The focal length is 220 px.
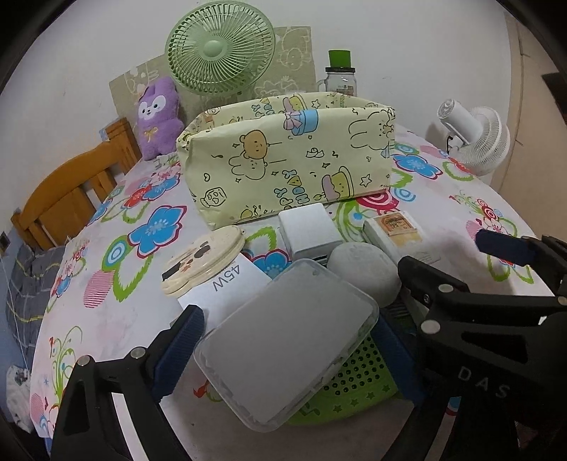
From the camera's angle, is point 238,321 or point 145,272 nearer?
point 238,321

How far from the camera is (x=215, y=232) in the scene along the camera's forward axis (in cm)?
19.1

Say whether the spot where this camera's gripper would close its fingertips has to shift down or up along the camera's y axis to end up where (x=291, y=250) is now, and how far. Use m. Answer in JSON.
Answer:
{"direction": "up", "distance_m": 0.033}

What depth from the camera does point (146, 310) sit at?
154 millimetres

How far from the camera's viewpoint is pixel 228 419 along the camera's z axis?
0.096 metres

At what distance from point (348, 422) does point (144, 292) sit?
192 millimetres

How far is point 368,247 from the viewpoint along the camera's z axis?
144 millimetres

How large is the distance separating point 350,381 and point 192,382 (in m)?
0.098

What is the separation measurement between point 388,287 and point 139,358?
0.440 ft

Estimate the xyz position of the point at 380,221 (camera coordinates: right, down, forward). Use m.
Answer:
(0.076, -0.021, 0.163)

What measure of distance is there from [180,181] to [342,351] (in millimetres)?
340

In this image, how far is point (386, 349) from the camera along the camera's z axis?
0.284 feet

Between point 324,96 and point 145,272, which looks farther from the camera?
point 324,96

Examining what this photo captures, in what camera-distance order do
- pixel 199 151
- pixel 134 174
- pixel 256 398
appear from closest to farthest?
pixel 256 398 → pixel 199 151 → pixel 134 174

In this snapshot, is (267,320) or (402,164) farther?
(402,164)

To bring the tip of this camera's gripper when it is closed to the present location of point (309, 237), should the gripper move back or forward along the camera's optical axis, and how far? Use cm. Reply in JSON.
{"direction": "forward", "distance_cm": 2.6}

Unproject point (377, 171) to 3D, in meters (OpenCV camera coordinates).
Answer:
(0.092, -0.077, 0.194)

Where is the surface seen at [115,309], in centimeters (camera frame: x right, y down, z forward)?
(-16.4, 5.9, 15.6)

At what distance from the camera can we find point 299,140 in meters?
0.158

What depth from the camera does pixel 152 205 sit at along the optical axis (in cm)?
27.5

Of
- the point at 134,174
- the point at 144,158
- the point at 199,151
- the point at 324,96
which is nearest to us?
the point at 199,151

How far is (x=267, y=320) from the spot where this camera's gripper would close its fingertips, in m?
0.032

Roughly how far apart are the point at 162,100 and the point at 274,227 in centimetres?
49.4

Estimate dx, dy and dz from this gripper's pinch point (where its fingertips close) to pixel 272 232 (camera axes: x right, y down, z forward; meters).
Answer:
(-0.012, -0.049, 0.070)

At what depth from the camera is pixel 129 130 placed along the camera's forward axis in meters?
0.453

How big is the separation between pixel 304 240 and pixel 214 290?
0.233 feet

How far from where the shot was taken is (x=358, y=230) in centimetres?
18.7
